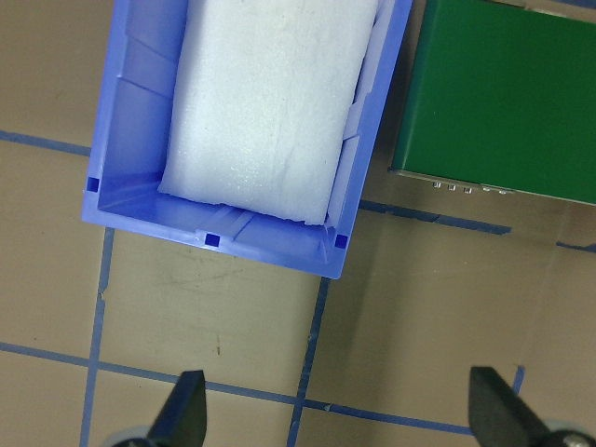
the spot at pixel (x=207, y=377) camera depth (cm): 49.3
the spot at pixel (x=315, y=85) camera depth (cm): 40.5
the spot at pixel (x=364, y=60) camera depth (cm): 40.0
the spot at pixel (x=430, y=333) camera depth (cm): 48.2
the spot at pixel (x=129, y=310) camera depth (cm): 48.0
